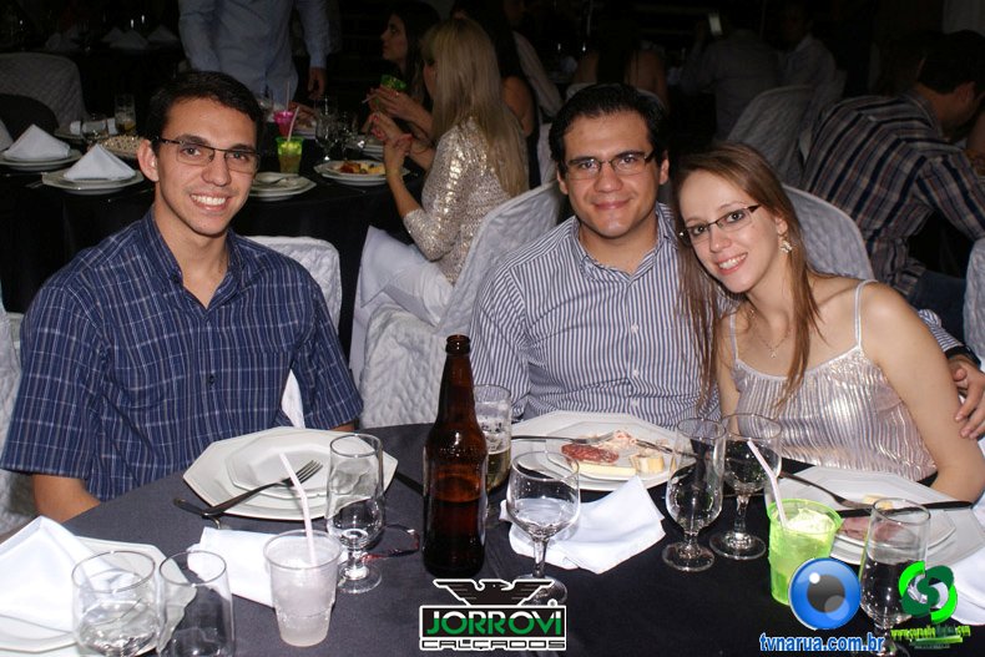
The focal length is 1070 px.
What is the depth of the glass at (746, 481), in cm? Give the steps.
Edge pixels: (756, 415), (737, 560)
Actual size ≈ 18.1 cm
Size in the image = √((756 - 737)² + (560 - 415)²) = 146 px
Distance = focal length × actual size / size in the image = 1070 × 18.1 / 146 = 132.7 cm
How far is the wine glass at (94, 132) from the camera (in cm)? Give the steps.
Edge pixels: (94, 115), (94, 145)
Actual size ≈ 10.0 cm
Size in the image = 145 - 115 = 30 px
Distance = focal length × actual size / size in the image = 1070 × 10.0 / 30 = 356.7 cm
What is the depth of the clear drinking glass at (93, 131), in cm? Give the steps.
Edge pixels: (94, 117), (94, 145)
Actual size ≈ 9.5 cm
Size in the image = 145 - 117 = 28 px
Distance = focal length × actual size / size in the image = 1070 × 9.5 / 28 = 363.0 cm
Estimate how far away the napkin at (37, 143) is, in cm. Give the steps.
Edge pixels: (2, 152), (70, 152)
Actual size ≈ 22.0 cm
Size in the image = 70 - 2 = 68 px
Distance = focal length × actual size / size in the image = 1070 × 22.0 / 68 = 346.2 cm
